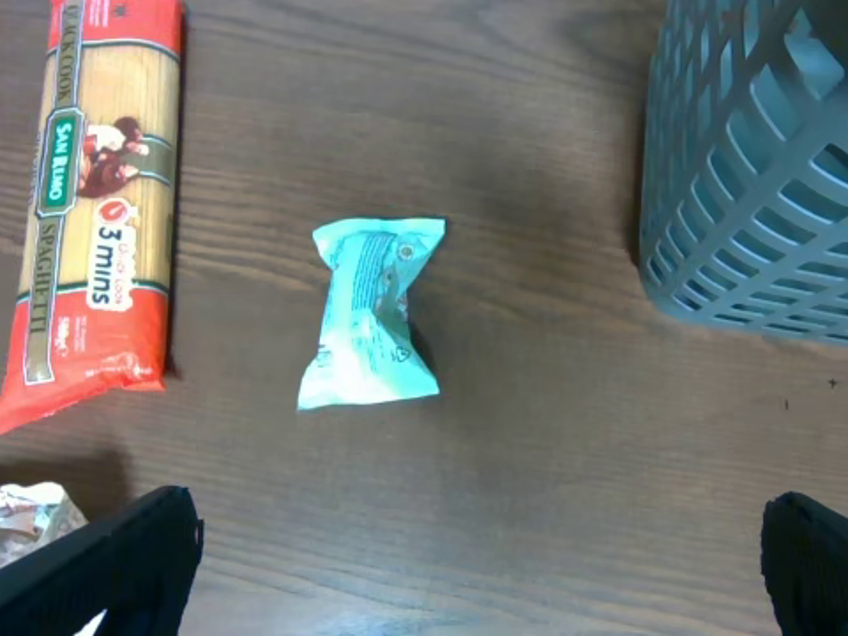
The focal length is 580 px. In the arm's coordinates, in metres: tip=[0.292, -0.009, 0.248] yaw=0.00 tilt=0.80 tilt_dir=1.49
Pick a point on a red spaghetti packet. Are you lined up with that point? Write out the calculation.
Red spaghetti packet: at (92, 301)
Where the gripper would land, going straight down: (443, 522)
Gap right in the image ≈ -0.208 m
Gap up in the image ≈ 0.119 m
Image right, in the arm's axes = (cos(yaw), sin(yaw)) = (cos(0.00), sin(0.00)) = (1.000, 0.000)
Image up, in the arm's axes = (-sin(yaw), cos(yaw)) = (0.000, 1.000)
Move = gap right × image right + gap up × image up = -0.208 × (1.000, 0.000) + 0.119 × (0.000, 1.000) = (-0.208, 0.119) m
New position = tip + move = (0.292, -0.009) + (-0.208, 0.119) = (0.084, 0.110) m
Length of the move = √((-0.208)² + 0.119²) = 0.240 m
Lined up (within 0.02 m)? 0.240 ≥ 0.02, so no
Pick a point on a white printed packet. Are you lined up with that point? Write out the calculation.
White printed packet: at (366, 370)
Where the gripper would land, going straight down: (443, 522)
Gap right in the image ≈ -0.046 m
Gap up in the image ≈ 0.081 m
Image right, in the arm's axes = (cos(yaw), sin(yaw)) = (cos(0.00), sin(0.00)) = (1.000, 0.000)
Image up, in the arm's axes = (-sin(yaw), cos(yaw)) = (0.000, 1.000)
Move = gap right × image right + gap up × image up = -0.046 × (1.000, 0.000) + 0.081 × (0.000, 1.000) = (-0.046, 0.081) m
New position = tip + move = (0.292, -0.009) + (-0.046, 0.081) = (0.246, 0.072) m
Length of the move = √((-0.046)² + 0.081²) = 0.093 m
Lined up (within 0.02 m)? 0.093 ≥ 0.02, so no
